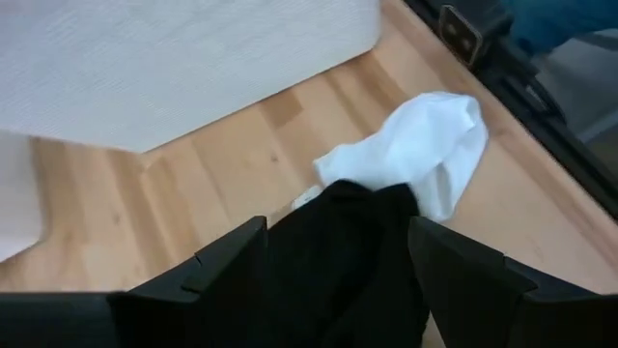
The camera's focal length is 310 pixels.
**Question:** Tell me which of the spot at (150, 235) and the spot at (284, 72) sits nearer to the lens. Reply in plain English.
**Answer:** Between the spot at (150, 235) and the spot at (284, 72), the one closer to the camera is the spot at (284, 72).

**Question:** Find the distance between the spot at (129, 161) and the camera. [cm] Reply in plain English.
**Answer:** The distance between the lens and the spot at (129, 161) is 40.9 cm.

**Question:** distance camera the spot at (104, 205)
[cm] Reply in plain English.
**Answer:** Looking through the camera, the spot at (104, 205) is about 41.1 cm away.

